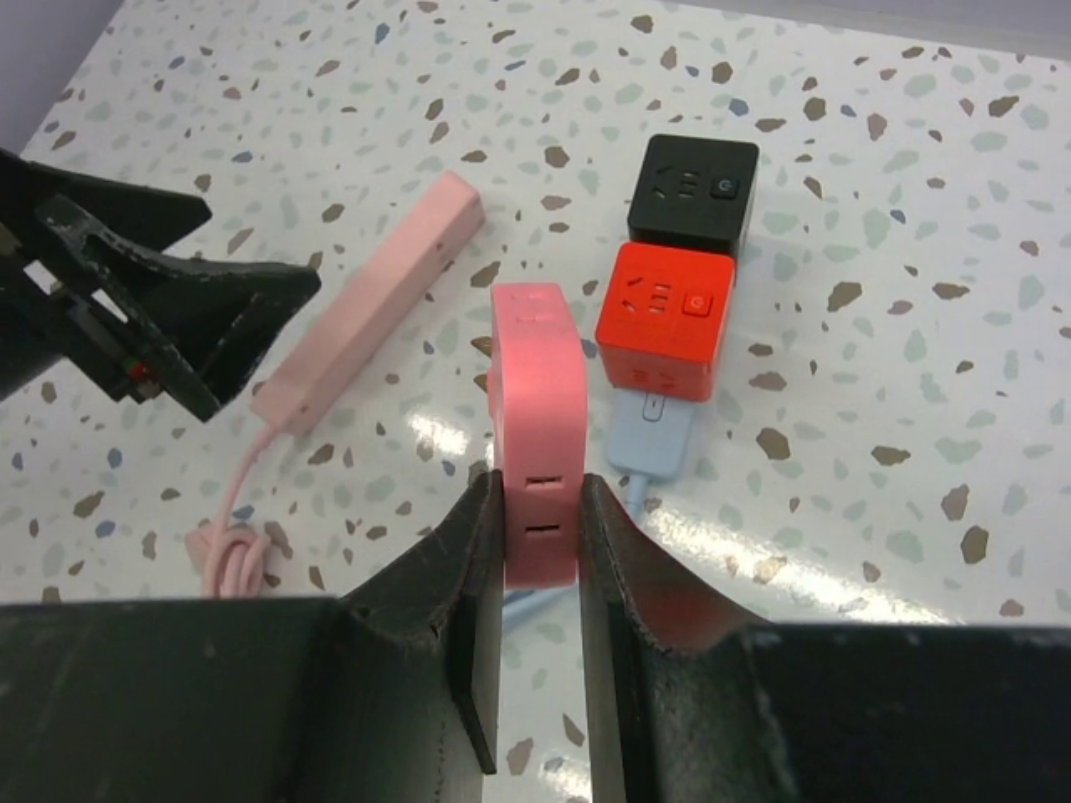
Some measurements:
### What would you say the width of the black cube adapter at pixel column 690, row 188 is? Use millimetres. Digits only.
60

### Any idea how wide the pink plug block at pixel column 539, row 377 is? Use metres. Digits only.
0.017

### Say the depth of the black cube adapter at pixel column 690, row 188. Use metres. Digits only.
0.342

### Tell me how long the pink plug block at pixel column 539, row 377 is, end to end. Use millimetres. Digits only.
67

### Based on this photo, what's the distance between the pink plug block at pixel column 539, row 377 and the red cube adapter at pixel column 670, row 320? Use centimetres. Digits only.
20.9

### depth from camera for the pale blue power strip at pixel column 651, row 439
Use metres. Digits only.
0.367

